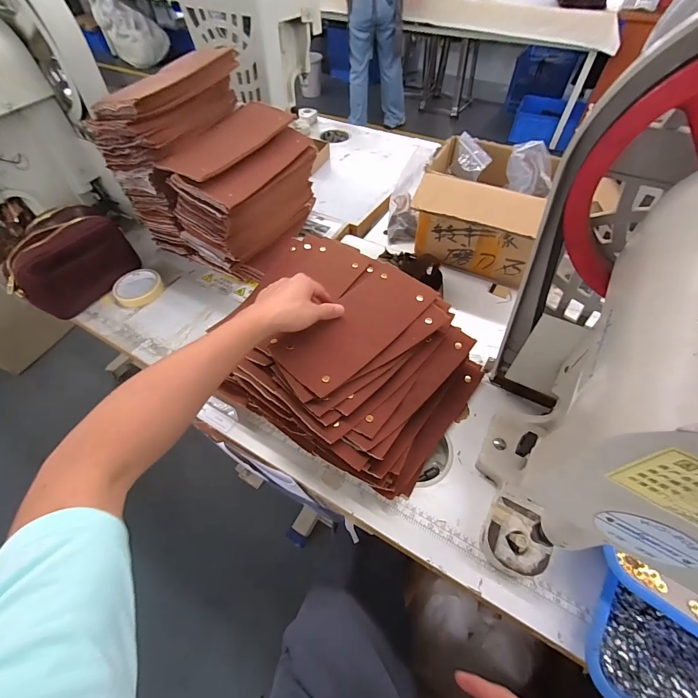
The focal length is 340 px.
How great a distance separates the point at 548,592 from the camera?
1.304 feet

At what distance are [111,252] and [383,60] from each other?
7.007 ft

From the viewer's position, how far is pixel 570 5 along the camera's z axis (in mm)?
1698

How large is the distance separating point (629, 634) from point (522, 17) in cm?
261.4

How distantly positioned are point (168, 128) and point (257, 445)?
20.78 inches

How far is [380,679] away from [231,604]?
0.447 metres

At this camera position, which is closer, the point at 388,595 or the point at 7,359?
the point at 388,595

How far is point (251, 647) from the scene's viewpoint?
0.760m

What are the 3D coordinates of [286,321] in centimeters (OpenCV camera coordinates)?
(-7.7, -3.4, 42.3)

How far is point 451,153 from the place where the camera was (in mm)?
678

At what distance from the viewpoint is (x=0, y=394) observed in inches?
54.04

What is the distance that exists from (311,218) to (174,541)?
0.796m

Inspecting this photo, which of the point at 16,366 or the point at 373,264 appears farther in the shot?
the point at 16,366

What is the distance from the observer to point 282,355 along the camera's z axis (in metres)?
0.483

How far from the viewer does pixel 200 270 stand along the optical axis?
0.725 meters

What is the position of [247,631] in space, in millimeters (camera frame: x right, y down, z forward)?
(-228, 633, 769)

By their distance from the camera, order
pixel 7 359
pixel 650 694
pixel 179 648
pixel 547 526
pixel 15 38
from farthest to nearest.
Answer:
pixel 7 359 > pixel 179 648 > pixel 15 38 > pixel 650 694 > pixel 547 526

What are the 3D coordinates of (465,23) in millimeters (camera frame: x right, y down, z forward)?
(657, -1844, 1945)

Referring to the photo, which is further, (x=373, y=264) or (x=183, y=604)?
(x=183, y=604)

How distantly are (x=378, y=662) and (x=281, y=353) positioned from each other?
46.1 cm

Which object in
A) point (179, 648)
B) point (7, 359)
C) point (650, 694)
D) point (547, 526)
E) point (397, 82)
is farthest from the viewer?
point (397, 82)

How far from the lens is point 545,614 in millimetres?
387

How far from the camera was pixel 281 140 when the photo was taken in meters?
0.635
